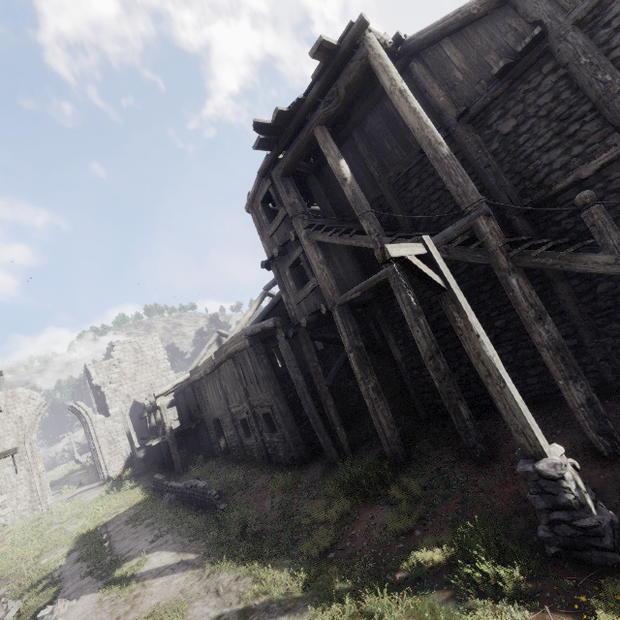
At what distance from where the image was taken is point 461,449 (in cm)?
789

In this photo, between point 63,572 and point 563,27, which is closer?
point 563,27

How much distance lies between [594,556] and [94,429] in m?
31.2

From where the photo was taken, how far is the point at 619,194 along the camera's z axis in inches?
252

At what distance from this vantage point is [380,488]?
26.0ft

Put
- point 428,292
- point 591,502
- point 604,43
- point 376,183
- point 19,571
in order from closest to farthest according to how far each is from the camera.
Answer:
point 591,502 → point 604,43 → point 428,292 → point 376,183 → point 19,571

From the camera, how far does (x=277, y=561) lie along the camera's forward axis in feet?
21.8

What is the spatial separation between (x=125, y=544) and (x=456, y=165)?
609 inches

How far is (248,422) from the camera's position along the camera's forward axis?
48.8 ft

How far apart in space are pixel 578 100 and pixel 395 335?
739 cm

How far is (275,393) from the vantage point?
12.6m

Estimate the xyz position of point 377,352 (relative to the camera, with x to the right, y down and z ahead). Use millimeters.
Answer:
(2980, 1865, 13719)

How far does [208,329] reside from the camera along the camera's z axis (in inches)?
2660

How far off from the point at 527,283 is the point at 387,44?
24.1 ft

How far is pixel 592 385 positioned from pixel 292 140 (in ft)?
35.7

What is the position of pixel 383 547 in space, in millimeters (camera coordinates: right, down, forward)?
(1377, 4477, 5836)

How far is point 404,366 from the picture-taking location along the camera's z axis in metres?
10.8

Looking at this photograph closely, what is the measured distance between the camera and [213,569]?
276 inches

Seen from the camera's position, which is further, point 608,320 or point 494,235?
point 608,320

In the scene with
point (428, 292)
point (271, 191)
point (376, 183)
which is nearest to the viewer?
point (428, 292)

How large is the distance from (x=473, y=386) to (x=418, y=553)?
18.1 ft

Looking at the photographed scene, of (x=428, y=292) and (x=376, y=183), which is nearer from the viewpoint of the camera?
(x=428, y=292)

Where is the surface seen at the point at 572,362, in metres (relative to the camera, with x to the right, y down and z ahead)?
(4.83, 0.97, 5.71)
